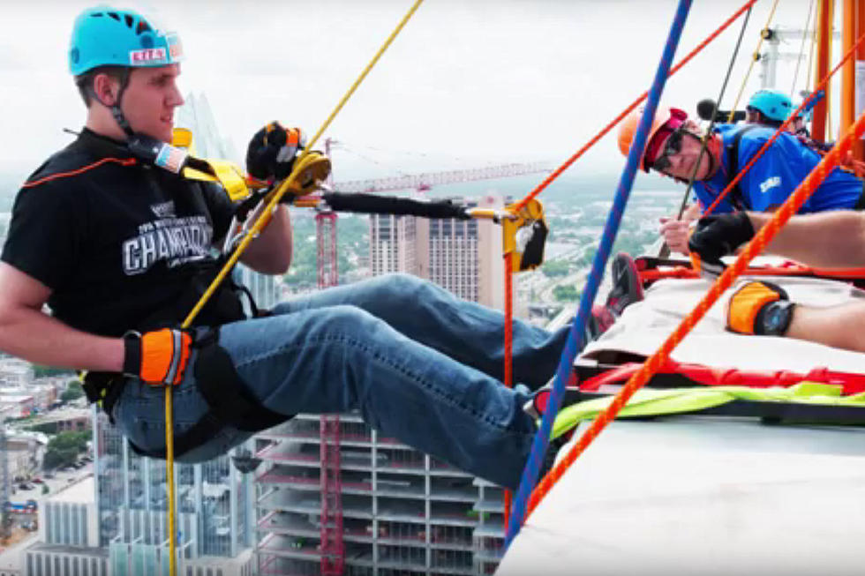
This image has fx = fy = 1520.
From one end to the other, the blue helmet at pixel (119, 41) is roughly 0.9 feet.
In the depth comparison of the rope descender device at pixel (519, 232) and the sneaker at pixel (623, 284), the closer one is the rope descender device.
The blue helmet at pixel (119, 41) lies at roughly 11.9 feet from the camera.
